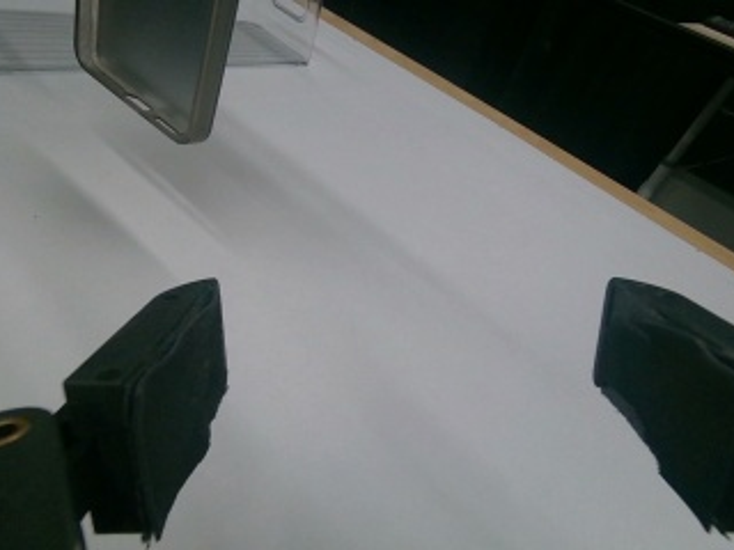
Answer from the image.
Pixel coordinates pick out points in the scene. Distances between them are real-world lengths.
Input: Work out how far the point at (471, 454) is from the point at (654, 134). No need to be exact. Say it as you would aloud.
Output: Sixty-five inches.
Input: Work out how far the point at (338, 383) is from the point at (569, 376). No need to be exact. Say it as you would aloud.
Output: Five inches.
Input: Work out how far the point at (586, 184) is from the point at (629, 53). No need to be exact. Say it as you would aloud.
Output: Fifty-five inches.
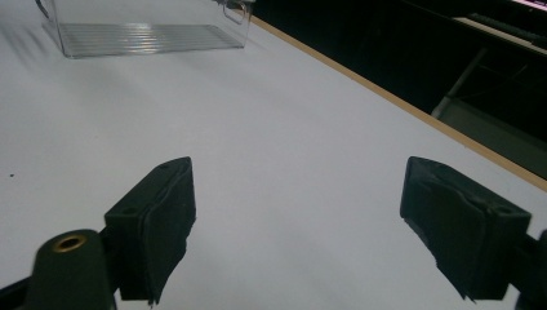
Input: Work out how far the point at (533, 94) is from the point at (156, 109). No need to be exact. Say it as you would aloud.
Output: Seventy-three inches.
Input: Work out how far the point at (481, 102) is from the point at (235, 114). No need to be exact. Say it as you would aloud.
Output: Sixty-seven inches.
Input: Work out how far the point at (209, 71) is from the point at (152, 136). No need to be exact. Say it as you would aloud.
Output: Six inches.
